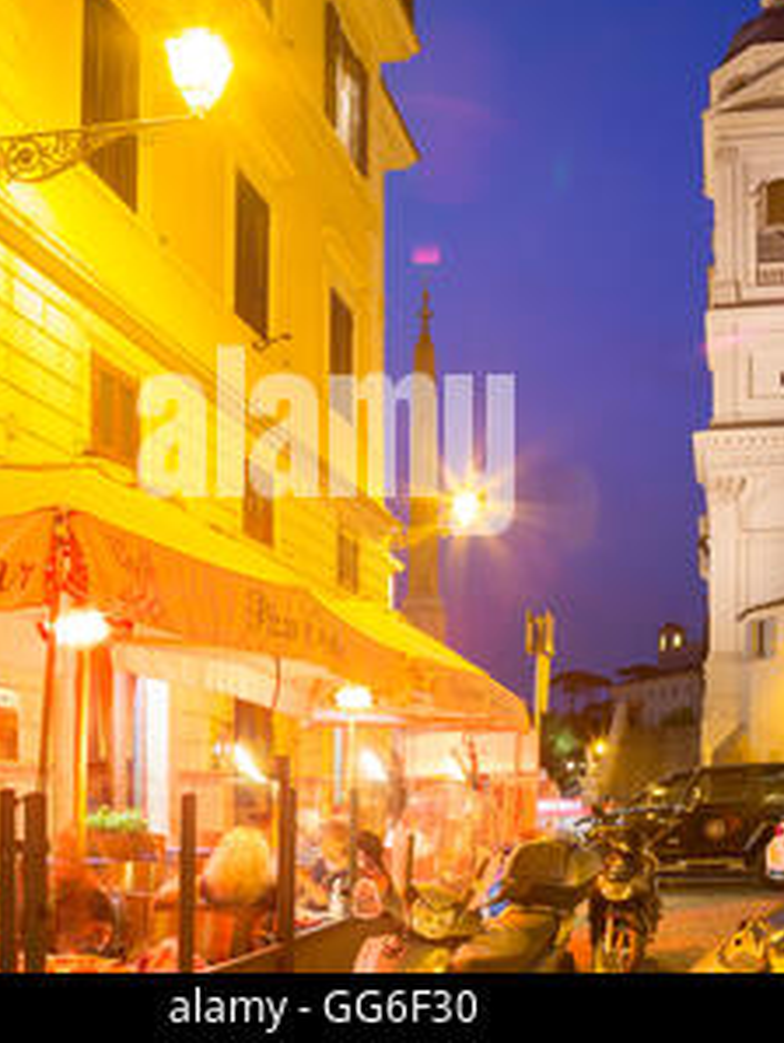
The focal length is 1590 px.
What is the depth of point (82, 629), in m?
8.66
